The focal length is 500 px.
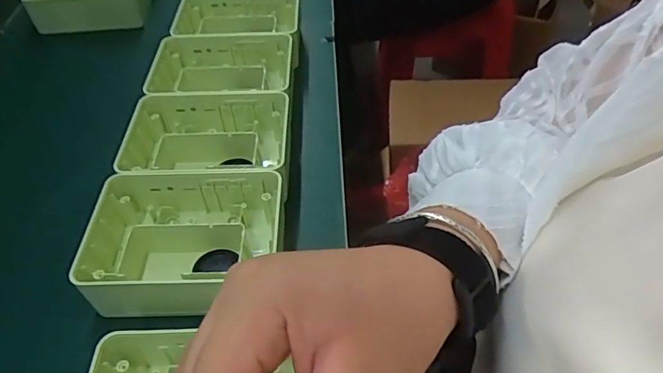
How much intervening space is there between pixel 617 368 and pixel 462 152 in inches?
5.76

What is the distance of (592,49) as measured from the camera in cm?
31.1

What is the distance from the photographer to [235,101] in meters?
0.48

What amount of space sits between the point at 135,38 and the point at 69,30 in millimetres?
82

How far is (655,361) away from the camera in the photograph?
0.550 ft

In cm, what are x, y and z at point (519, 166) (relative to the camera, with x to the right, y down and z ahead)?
(10.5, -1.1, 27.7)

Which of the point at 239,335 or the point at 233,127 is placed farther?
the point at 233,127

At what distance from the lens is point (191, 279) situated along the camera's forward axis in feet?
1.11

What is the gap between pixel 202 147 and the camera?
45.9 cm

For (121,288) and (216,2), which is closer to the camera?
(121,288)

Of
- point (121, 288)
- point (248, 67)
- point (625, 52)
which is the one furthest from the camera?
point (248, 67)

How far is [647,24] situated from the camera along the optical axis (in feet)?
0.81

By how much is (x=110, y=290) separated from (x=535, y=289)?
0.27 meters

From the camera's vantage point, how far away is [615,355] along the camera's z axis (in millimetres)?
180

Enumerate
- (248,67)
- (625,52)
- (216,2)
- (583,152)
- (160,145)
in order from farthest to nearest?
(216,2), (248,67), (160,145), (625,52), (583,152)

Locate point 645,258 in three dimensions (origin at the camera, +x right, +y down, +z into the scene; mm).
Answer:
(116, 27, 184)

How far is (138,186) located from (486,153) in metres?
0.28

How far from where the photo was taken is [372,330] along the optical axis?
17.4 centimetres

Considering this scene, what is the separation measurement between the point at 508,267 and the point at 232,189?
242mm

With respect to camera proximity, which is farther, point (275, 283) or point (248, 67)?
point (248, 67)

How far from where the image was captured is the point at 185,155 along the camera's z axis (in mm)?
463

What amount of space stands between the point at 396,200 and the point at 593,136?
69.1 centimetres

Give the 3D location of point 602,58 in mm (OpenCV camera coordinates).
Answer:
(150, -71, 276)
